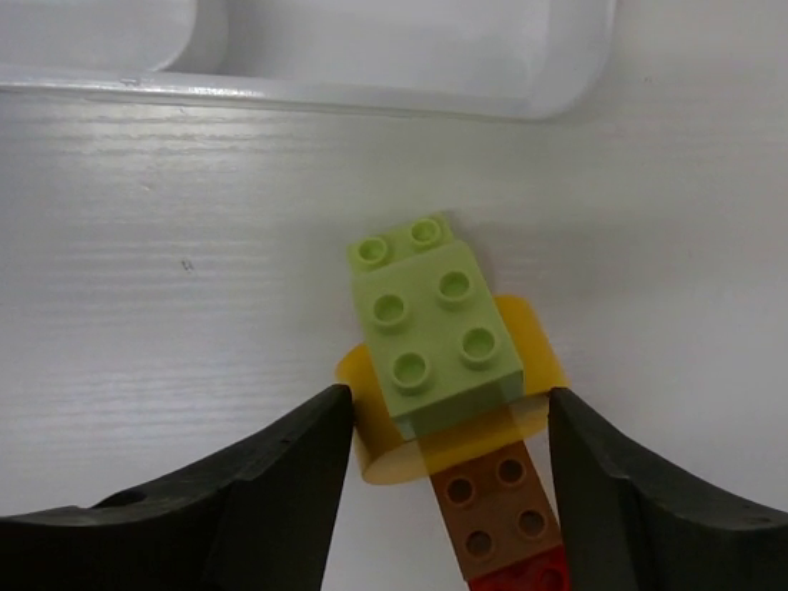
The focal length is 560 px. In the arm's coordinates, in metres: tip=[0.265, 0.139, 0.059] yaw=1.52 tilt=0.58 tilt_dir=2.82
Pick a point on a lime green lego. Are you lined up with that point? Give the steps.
Lime green lego: at (446, 361)
Spot straight below the gripper: (448, 400)
Gap right in the image: about -0.002 m
Gap up in the image: about 0.018 m
Image right, in the arm's axes = (cos(yaw), sin(yaw)) = (cos(1.52), sin(1.52)) = (0.051, 0.999)
Image up, in the arm's axes = (-sin(yaw), cos(yaw)) = (-0.999, 0.051)
Move = gap right * image right + gap up * image up = -0.002 * (0.051, 0.999) + 0.018 * (-0.999, 0.051) = (-0.018, -0.001) m
Target = tip + move = (0.265, 0.139) + (-0.018, -0.001) = (0.247, 0.138) m
Length of the move = sqrt((-0.018)^2 + (-0.001)^2) = 0.018 m
Lined up (within 0.02 m)? 0.018 < 0.02, so yes
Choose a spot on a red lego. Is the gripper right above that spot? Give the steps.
Red lego: at (529, 590)
Spot straight below the gripper: (448, 400)
Gap right in the image: about 0.018 m
Gap up in the image: about -0.045 m
Image right, in the arm's axes = (cos(yaw), sin(yaw)) = (cos(1.52), sin(1.52)) = (0.051, 0.999)
Image up, in the arm's axes = (-sin(yaw), cos(yaw)) = (-0.999, 0.051)
Move = gap right * image right + gap up * image up = 0.018 * (0.051, 0.999) + (-0.045) * (-0.999, 0.051) = (0.046, 0.016) m
Target = tip + move = (0.265, 0.139) + (0.046, 0.016) = (0.311, 0.155) m
Length of the move = sqrt(0.046^2 + 0.016^2) = 0.049 m
Lined up (within 0.02 m)? 0.049 >= 0.02, so no
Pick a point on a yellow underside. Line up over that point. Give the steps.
Yellow underside: at (389, 460)
Spot straight below the gripper: (448, 400)
Gap right in the image: about -0.016 m
Gap up in the image: about -0.014 m
Image right, in the arm's axes = (cos(yaw), sin(yaw)) = (cos(1.52), sin(1.52)) = (0.051, 0.999)
Image up, in the arm's axes = (-sin(yaw), cos(yaw)) = (-0.999, 0.051)
Move = gap right * image right + gap up * image up = -0.016 * (0.051, 0.999) + (-0.014) * (-0.999, 0.051) = (0.013, -0.017) m
Target = tip + move = (0.265, 0.139) + (0.013, -0.017) = (0.278, 0.122) m
Length of the move = sqrt(0.013^2 + (-0.017)^2) = 0.021 m
Lined up already (within 0.02 m)? 0.021 >= 0.02, so no
